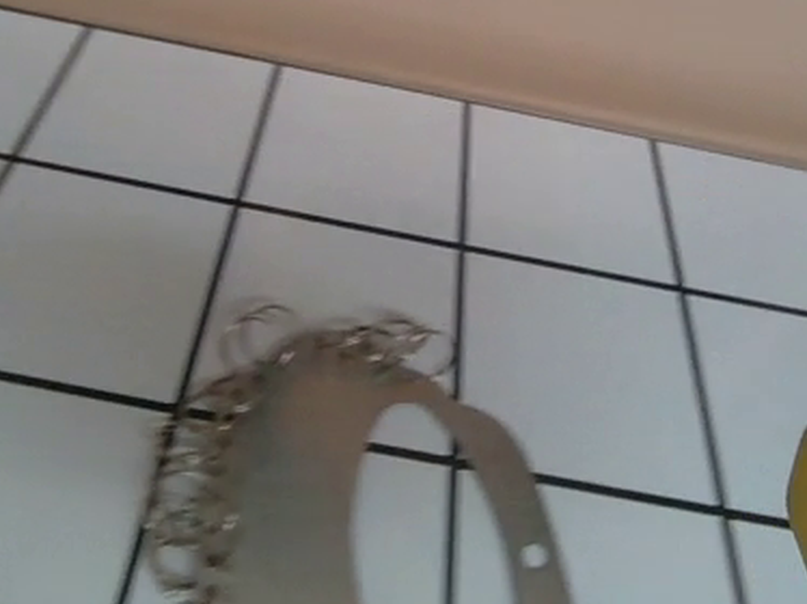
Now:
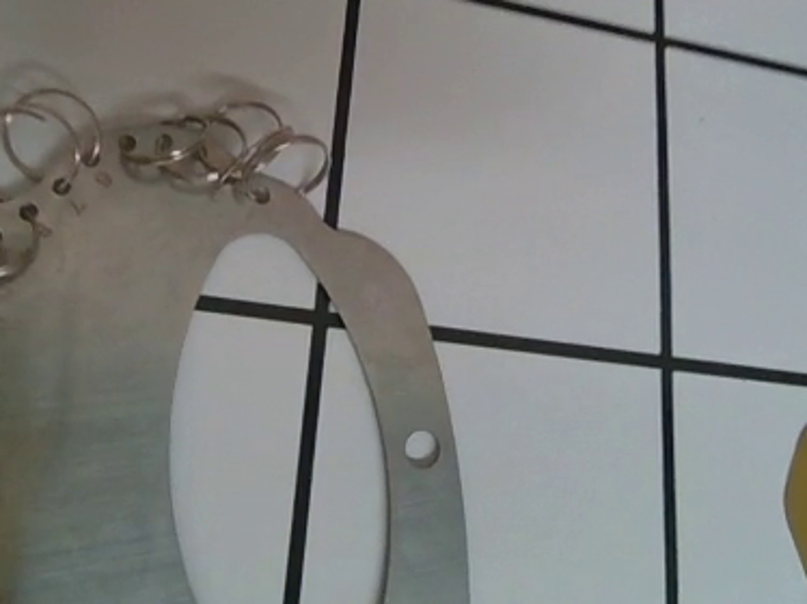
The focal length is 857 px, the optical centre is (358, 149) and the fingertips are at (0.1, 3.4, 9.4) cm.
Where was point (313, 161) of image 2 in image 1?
[441, 359]
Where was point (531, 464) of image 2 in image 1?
[623, 579]
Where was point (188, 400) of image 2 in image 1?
[365, 509]
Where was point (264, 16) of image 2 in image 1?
[404, 271]
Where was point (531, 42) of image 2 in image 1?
[589, 290]
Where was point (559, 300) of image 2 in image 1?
[630, 461]
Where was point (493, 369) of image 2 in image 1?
[584, 507]
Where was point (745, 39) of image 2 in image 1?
[750, 290]
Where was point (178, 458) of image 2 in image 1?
[358, 548]
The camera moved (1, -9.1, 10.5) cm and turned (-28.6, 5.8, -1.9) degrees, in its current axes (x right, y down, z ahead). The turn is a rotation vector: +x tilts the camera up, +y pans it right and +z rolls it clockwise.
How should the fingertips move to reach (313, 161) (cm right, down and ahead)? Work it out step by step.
Same point in image 1: (441, 359)
Lens distortion: small
Corrected for the turn = (441, 359) rotated by (28.6, -5.8, 1.9) degrees = (353, -77)
Shift in y = -77 - 161 = -238 px
Pixels from centre = -77 - 149 = -226 px
Depth = (focal length * move down - pixels from centre * move ahead) / shift = (857 * (-9.1) - (-226) * 10.5) / (-238) = (-7798.7 - (-2373)) / (-238) = -5425.7 / (-238) = 22.8 cm
Right of the camera = (x - centre x) * depth / focal length = (313 - 358) * 22.8 / 857 = -1.2 cm
Down from the camera = (y - centre y) * depth / focal length = (161 - 149) * 22.8 / 857 = 0.3 cm
Offset = (right, down, depth) - fingertips = (-1.2, 0.3, 22.8) - (0.1, 3.4, 9.4) = (-1.3, -3.1, 13.4) cm
Between the fingers? no
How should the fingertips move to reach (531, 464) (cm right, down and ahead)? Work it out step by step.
Same point in image 1: (623, 579)
Lens distortion: small
Corrected for the turn = (623, 579) rotated by (28.6, -5.8, 1.9) degrees = (501, 121)
Shift in y = 121 - 464 = -343 px
Pixels from centre = 121 - 149 = -28 px
Depth = (focal length * move down - pixels from centre * move ahead) / shift = (857 * (-9.1) - (-28) * 10.5) / (-343) = (-7798.7 - (-294)) / (-343) = -7504.7 / (-343) = 21.9 cm
Right of the camera = (x - centre x) * depth / focal length = (531 - 358) * 21.9 / 857 = 4.4 cm
Down from the camera = (y - centre y) * depth / focal length = (464 - 149) * 21.9 / 857 = 8.0 cm
Offset = (right, down, depth) - fingertips = (4.4, 8.0, 21.9) - (0.1, 3.4, 9.4) = (4.3, 4.6, 12.5) cm
Between the fingers? no
